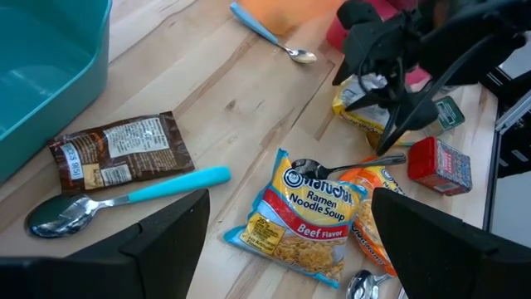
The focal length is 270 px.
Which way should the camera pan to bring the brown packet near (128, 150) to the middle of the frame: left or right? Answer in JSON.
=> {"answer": "left"}
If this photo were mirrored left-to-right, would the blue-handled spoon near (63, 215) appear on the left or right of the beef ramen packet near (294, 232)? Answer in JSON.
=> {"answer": "right"}
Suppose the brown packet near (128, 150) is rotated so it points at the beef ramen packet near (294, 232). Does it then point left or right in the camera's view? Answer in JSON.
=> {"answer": "right"}
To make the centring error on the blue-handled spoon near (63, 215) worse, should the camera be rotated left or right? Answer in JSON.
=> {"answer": "right"}
